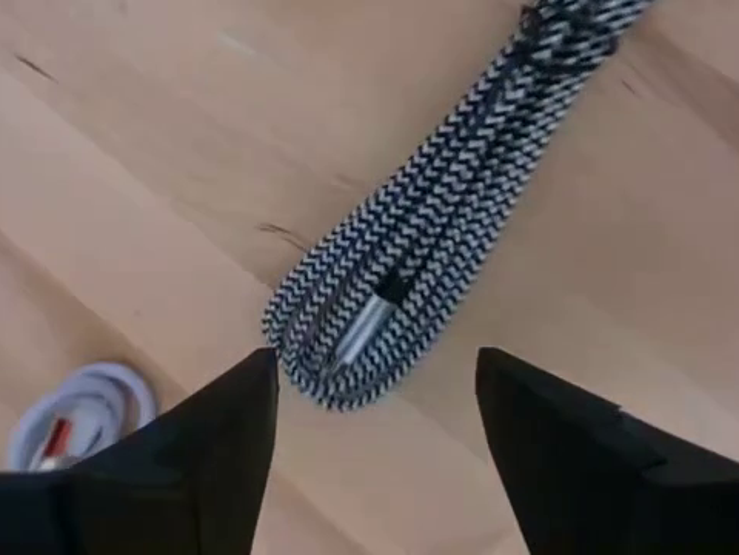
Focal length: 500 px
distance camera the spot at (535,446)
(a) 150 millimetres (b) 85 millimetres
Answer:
(b)
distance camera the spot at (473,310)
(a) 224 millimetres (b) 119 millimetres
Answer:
(b)
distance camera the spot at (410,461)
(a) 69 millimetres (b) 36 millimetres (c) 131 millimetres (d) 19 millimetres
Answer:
(c)
